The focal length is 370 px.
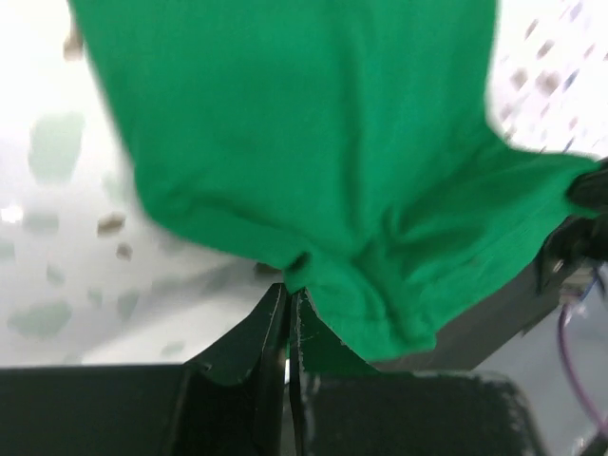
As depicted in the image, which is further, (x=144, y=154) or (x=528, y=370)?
(x=528, y=370)

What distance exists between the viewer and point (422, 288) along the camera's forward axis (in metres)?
0.190

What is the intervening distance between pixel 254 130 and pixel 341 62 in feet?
0.177

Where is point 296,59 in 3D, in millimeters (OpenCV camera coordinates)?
(-6, -76, 162)

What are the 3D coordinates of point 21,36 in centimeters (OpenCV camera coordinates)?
(-9.0, -6.1, 11.5)

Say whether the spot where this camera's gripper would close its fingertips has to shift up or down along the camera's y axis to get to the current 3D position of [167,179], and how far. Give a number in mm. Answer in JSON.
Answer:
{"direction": "up", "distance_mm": 45}

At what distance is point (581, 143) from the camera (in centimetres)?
33.6

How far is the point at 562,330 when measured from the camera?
1.446ft

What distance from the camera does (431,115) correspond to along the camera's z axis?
219 mm

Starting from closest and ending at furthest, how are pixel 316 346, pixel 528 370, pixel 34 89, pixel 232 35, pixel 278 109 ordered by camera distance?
pixel 316 346
pixel 34 89
pixel 232 35
pixel 278 109
pixel 528 370

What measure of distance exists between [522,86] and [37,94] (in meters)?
0.285

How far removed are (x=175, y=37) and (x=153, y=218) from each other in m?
0.069

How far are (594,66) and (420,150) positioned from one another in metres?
0.211

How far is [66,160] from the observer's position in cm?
13.1

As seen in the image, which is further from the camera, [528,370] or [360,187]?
[528,370]

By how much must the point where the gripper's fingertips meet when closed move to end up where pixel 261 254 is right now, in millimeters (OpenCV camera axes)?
(-12, -15, 10)

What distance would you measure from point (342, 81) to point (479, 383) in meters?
0.168

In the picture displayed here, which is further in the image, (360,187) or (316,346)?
(360,187)

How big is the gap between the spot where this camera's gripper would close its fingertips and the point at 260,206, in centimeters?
4.5

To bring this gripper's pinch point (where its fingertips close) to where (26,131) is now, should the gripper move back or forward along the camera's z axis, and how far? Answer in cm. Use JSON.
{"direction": "back", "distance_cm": 2.6}

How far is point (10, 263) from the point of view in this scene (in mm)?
132

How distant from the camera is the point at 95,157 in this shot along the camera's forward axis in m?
0.135

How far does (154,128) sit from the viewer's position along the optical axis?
139mm

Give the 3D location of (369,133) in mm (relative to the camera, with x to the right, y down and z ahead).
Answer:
(31, -51, 194)

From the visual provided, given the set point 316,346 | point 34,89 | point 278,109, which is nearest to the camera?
point 316,346

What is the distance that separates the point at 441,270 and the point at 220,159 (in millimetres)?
121

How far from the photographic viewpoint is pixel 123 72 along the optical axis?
0.426 ft
